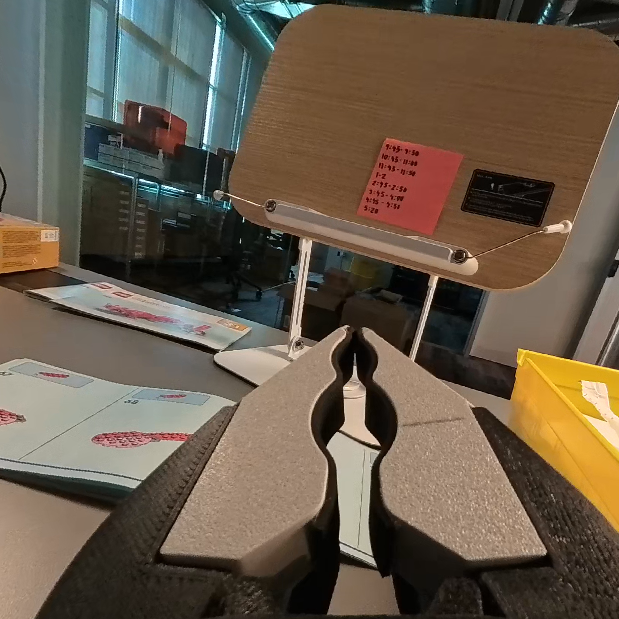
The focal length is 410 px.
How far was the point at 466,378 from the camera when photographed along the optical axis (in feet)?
10.14

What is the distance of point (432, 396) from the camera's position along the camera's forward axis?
95mm

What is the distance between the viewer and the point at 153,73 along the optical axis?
471.6cm

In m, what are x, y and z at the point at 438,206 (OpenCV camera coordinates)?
(0.122, -0.089, 0.378)

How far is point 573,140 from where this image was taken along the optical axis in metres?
0.34

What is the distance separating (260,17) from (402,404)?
5.79m

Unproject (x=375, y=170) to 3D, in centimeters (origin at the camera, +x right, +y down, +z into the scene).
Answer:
(6.8, -12.8, 41.0)

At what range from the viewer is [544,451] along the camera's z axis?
0.24m

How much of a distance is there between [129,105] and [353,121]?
4.39 metres

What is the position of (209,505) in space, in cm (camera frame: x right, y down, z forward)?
(-1.7, 3.6, 7.1)

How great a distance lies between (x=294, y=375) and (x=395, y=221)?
31.2 cm

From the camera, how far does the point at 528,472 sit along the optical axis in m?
0.07

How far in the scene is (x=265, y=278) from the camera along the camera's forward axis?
4.78 metres

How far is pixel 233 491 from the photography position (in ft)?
0.24

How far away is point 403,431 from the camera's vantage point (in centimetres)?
8.4
